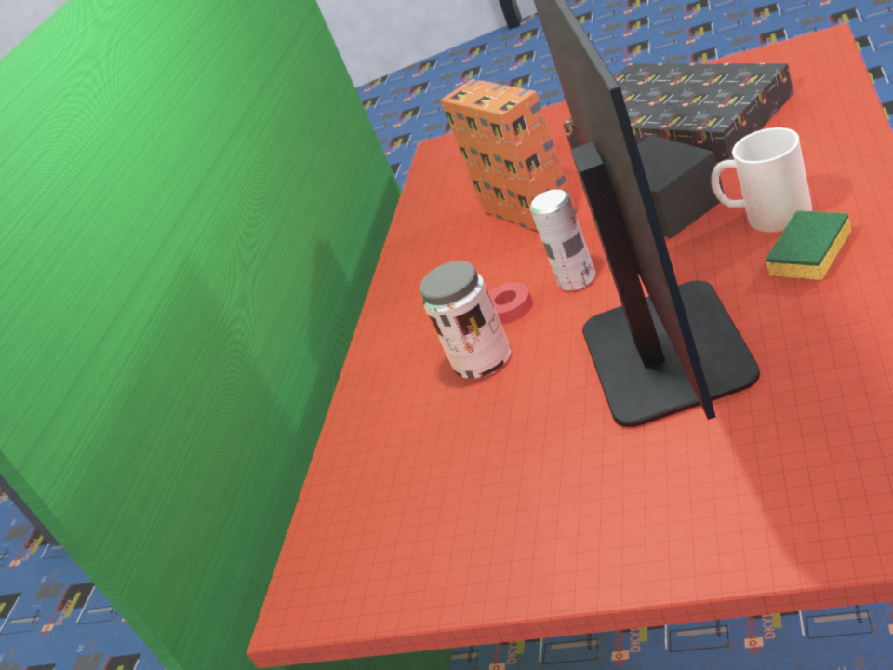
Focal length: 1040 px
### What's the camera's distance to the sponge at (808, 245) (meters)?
About 1.3 m.

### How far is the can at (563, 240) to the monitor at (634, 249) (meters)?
About 0.3 m.

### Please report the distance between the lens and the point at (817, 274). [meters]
About 1.2 m.

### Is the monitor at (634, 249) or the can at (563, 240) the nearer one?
The monitor.

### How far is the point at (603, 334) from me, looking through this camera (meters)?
About 1.3 m.

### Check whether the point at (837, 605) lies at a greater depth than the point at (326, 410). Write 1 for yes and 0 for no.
0

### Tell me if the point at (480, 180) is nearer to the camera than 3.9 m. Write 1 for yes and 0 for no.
1

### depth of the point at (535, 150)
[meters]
About 1.5 m.

